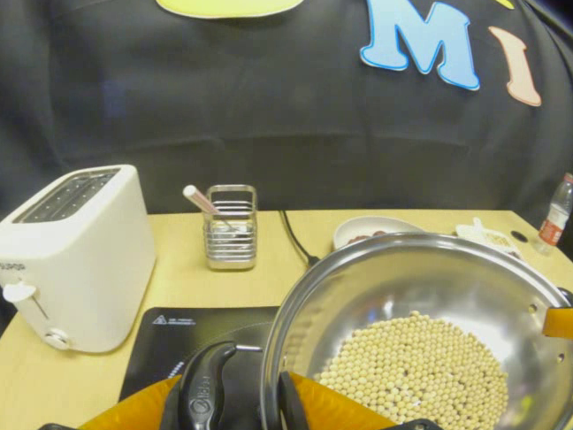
What's the range from the camera to pixel (366,295)? Answer in a sentence. From the look of it, pixel (366,295) is 231mm from the camera.
Find the difference in distance from the camera, pixel (372,101) versus the black loop handle at (212,399). Answer in a sentence. Compared with the black loop handle at (212,399), pixel (372,101) is farther from the lens by 460mm.
Work out how far pixel (307,112) is from the camera's viewpoint. Answer in a sentence. Pixel (307,112) appears at a camera distance of 541mm.
So how far is pixel (409,356) from pixel (372,101)? Answer in a sentence. The Euclidean distance from pixel (409,356) to pixel (372,101) measures 552mm.
